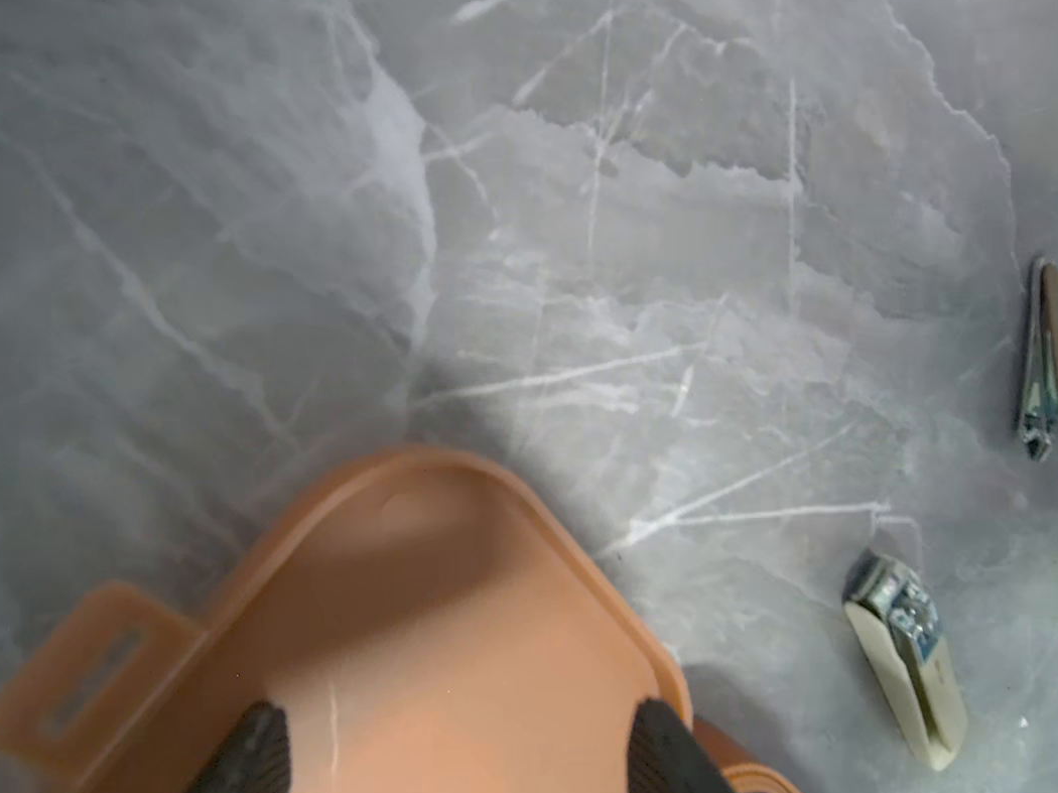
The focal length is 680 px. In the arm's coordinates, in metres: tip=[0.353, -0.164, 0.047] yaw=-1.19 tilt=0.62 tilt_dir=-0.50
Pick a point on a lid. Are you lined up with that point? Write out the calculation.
Lid: at (426, 634)
Spot straight below the gripper: (404, 655)
Offset right in the image ≈ 0.004 m
Offset up in the image ≈ 0.003 m
Image right, in the arm's axes = (cos(yaw), sin(yaw)) = (cos(-1.19), sin(-1.19)) = (0.372, -0.928)
Image up, in the arm's axes = (-sin(yaw), cos(yaw)) = (0.928, 0.372)
Move = offset right × image right + offset up × image up = 0.004 × (0.372, -0.928) + 0.003 × (0.928, 0.372) = (0.004, -0.003) m
Goal = tip + move = (0.353, -0.164) + (0.004, -0.003) = (0.357, -0.167) m
Distance to move = √(0.004² + (-0.003)²) = 0.005 m
Lined up (within 0.02 m)? 0.005 < 0.02, so yes
